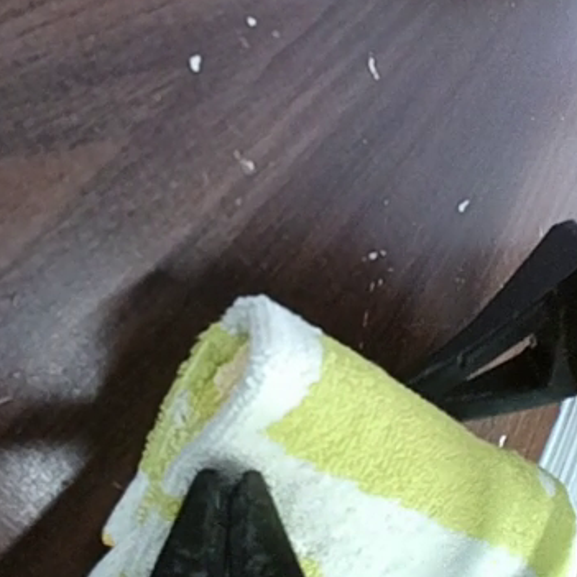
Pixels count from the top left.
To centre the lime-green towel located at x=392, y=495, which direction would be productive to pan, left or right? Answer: Right.
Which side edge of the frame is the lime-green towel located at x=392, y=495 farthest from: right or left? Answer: Left.
